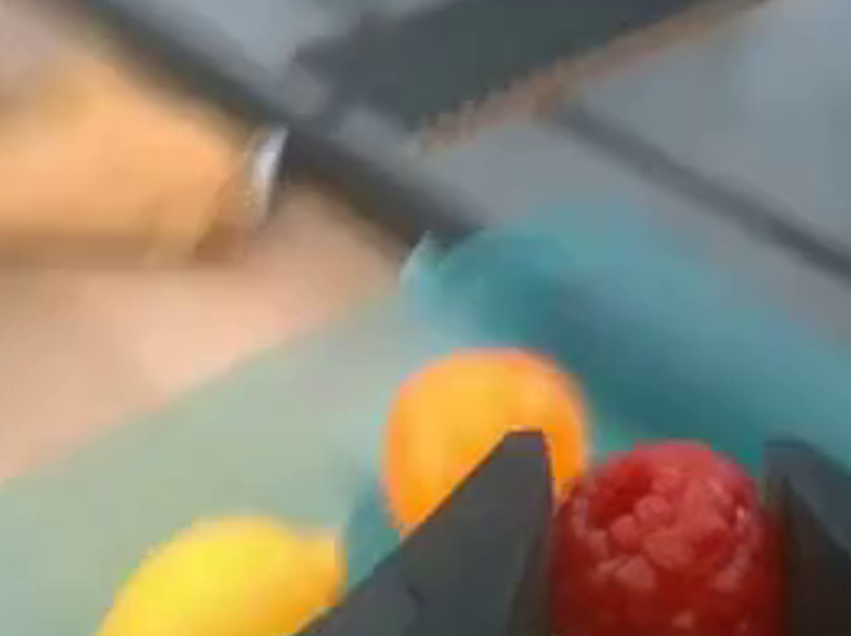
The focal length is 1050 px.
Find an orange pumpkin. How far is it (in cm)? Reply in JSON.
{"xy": [479, 394], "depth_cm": 26.7}
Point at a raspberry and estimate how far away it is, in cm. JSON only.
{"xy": [667, 572], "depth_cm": 9.3}
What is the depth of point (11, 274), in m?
0.362
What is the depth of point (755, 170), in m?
2.124
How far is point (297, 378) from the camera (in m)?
0.336
